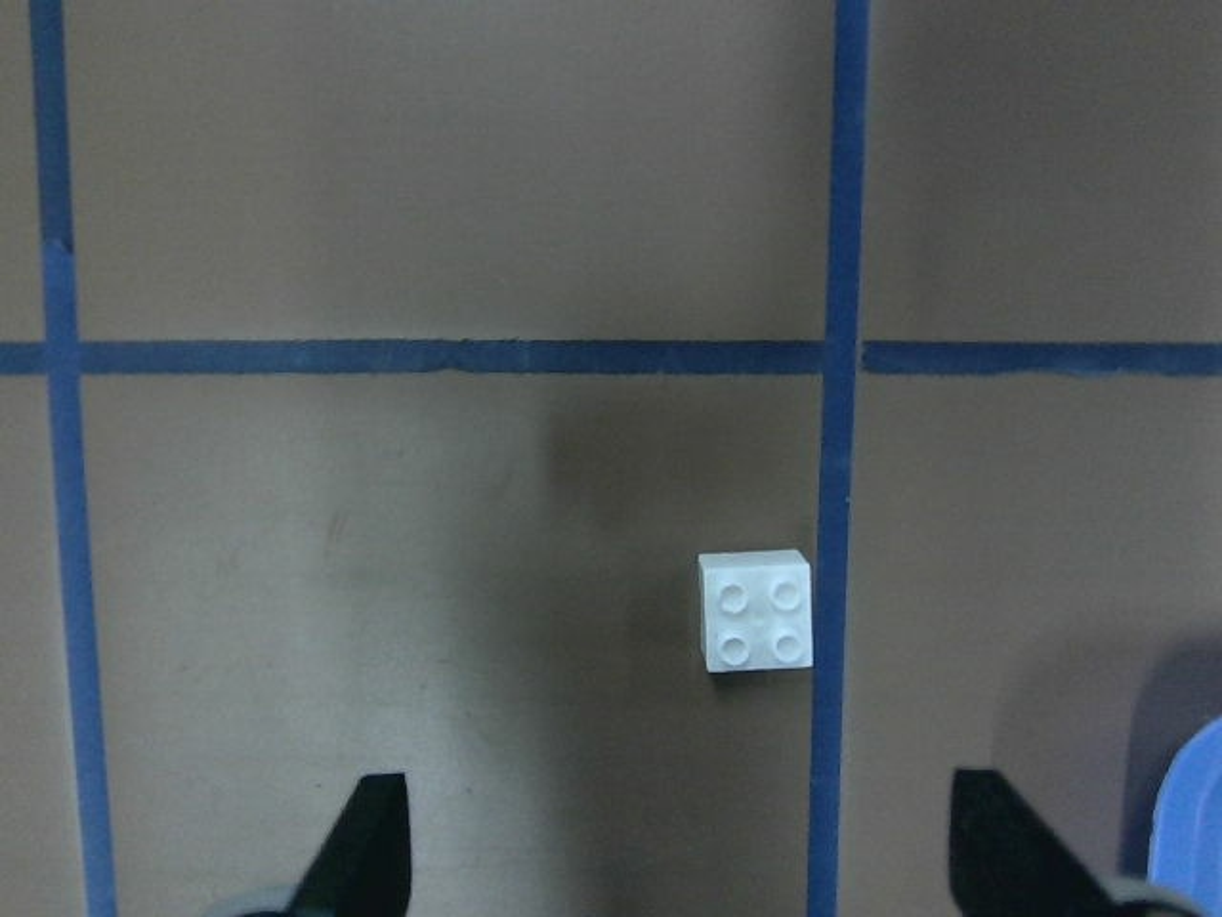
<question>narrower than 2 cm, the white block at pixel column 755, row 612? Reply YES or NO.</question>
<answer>NO</answer>
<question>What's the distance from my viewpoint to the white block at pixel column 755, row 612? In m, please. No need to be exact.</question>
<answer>The white block at pixel column 755, row 612 sits about 0.24 m away.</answer>
